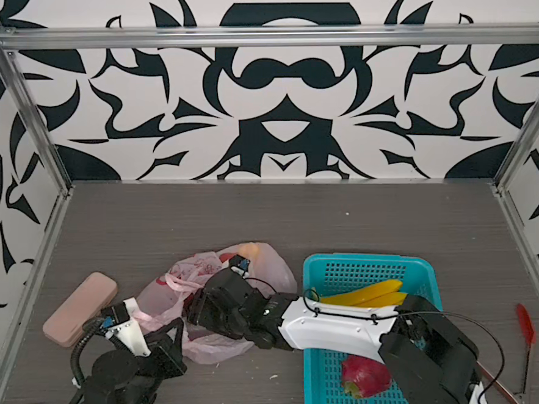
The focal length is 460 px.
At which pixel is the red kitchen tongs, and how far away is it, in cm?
(527, 328), 94.9 cm
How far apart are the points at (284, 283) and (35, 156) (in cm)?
72.4
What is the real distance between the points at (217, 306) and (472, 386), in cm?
38.4
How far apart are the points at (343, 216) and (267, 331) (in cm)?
56.6
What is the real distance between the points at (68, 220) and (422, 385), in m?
0.984
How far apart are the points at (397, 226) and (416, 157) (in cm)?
21.5
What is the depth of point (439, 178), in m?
1.296
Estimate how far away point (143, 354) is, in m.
0.700
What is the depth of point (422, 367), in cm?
53.0
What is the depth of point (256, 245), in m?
1.032
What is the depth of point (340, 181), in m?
1.289
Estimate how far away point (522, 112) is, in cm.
112.7
